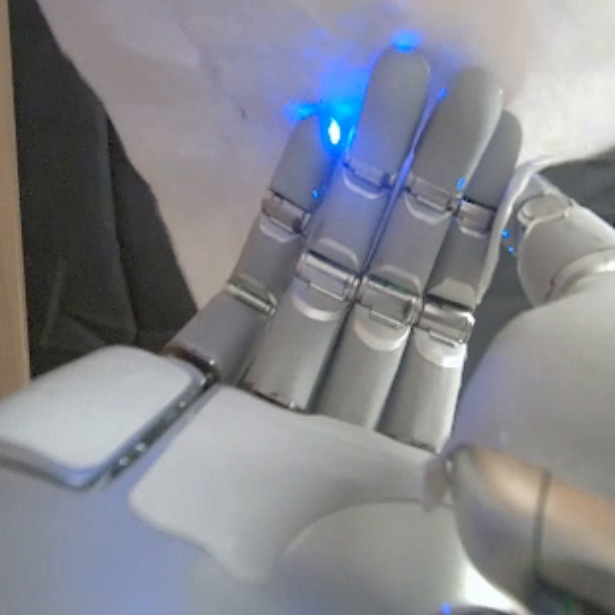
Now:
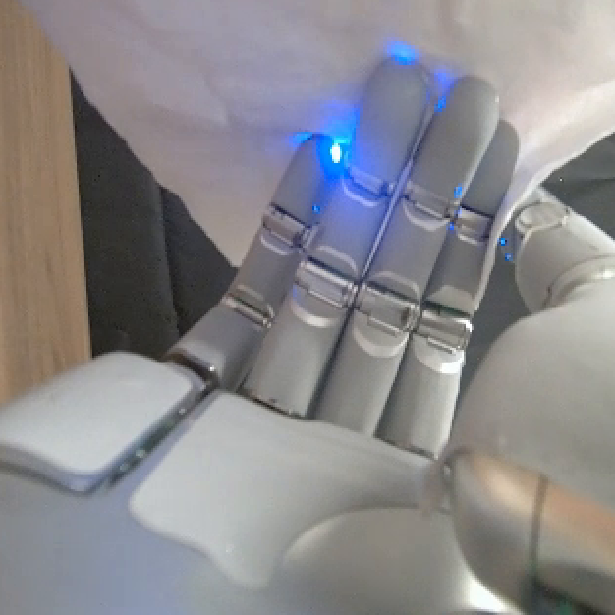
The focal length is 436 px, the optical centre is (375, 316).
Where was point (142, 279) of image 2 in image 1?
[82, 207]
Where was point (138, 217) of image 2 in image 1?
[80, 140]
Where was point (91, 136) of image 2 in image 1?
[30, 44]
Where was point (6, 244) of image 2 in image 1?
out of view
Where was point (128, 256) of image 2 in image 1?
[68, 181]
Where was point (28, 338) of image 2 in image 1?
out of view
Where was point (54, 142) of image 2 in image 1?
out of view
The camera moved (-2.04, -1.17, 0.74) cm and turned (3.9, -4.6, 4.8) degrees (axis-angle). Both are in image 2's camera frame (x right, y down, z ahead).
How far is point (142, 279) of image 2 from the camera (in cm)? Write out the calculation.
Match in image 1: (82, 207)
Lens distortion: small, but non-square pixels can throw off triangulation
Estimated depth ≈ 49.8 cm
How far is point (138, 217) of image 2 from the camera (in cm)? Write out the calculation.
Match in image 1: (80, 140)
Lens distortion: small, but non-square pixels can throw off triangulation
Estimated depth ≈ 49.0 cm
